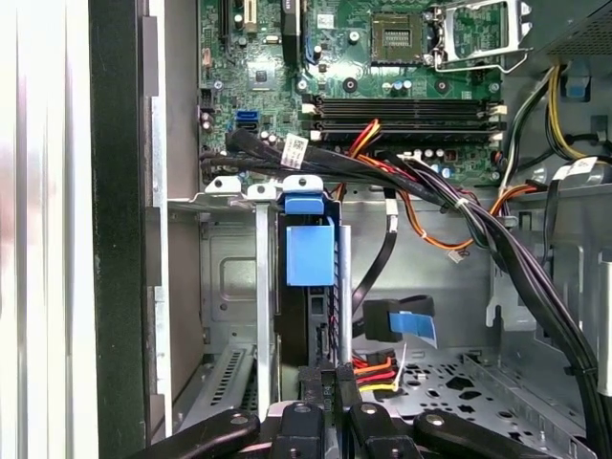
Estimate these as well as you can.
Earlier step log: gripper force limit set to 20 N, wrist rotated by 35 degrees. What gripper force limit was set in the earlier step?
The gripper force limit was set to 20 N.
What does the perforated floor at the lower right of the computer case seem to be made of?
It seems to be made of metal.
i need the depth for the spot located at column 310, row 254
It's roughly 16 cm from the lens.
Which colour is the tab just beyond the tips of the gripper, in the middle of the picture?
The tab is blue.
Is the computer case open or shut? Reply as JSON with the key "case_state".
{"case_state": "open"}
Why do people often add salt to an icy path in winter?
Salt lowers the freezing point of water, which helps the ice melt.
